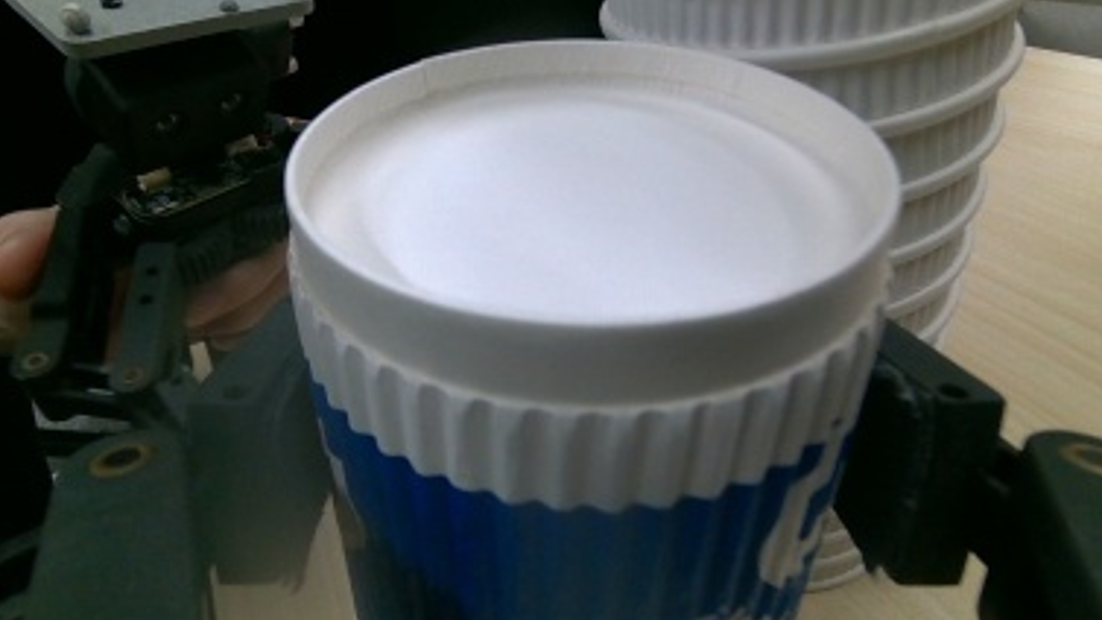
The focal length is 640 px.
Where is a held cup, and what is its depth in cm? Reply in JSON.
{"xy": [591, 369], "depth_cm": 5.0}
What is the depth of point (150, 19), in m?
0.15
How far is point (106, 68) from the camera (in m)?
0.16
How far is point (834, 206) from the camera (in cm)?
6.7
